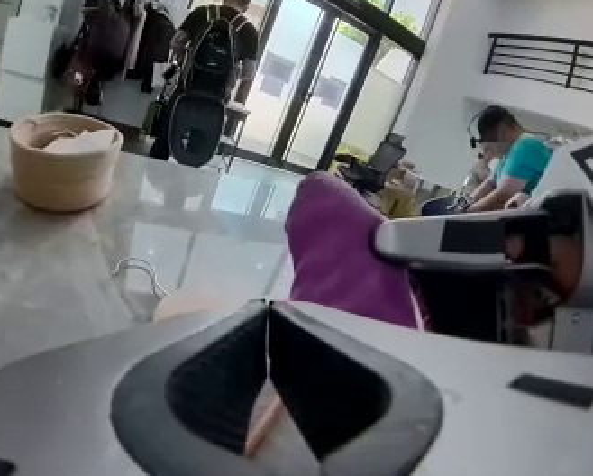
The estimated distance from point (368, 294) to the cloth near (339, 258) is 0.03 meters.
Of point (453, 132) and point (323, 103), the one farther from the camera is point (453, 132).
In camera coordinates, point (368, 294) has a depth of 0.18 meters.
The straight-line distance between point (453, 132) and the beige bowl near (62, 161) is 5.18 meters.
